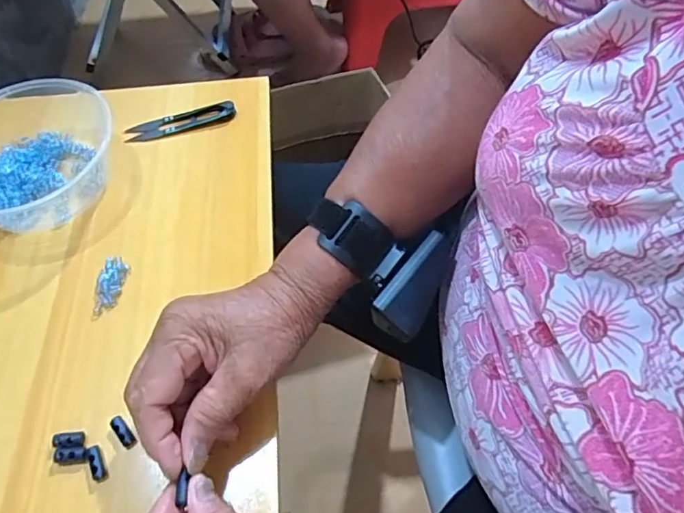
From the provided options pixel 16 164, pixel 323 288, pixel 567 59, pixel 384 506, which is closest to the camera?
pixel 567 59

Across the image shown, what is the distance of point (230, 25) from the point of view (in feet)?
4.221

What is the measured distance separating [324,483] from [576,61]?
703 mm

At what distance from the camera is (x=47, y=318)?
0.380 m

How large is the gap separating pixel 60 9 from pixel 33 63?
0.248 m

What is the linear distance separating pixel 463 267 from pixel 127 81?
3.777 ft

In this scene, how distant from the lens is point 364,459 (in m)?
0.811

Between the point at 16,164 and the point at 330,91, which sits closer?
the point at 16,164

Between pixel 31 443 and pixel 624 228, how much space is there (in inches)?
13.78

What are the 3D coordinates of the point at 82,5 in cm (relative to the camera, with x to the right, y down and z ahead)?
(-73.2, -70.7, 136.0)

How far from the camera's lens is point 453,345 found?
362 mm

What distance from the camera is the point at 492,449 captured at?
320 millimetres

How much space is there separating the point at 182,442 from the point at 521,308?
190 millimetres

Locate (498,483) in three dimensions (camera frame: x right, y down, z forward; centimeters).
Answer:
(8.3, 12.1, 32.1)

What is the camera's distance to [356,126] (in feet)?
3.248

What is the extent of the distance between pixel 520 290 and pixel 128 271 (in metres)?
0.276

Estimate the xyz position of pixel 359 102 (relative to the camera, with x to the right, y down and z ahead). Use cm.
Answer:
(2.8, -28.2, 95.0)

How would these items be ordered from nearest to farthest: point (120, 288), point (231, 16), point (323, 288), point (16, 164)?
point (323, 288)
point (120, 288)
point (16, 164)
point (231, 16)

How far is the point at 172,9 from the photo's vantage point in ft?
3.760

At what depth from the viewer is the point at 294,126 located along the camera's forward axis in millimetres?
935

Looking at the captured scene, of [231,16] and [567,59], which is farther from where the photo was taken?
[231,16]

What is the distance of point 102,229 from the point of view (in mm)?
414

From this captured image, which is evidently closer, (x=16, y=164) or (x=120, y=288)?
(x=120, y=288)
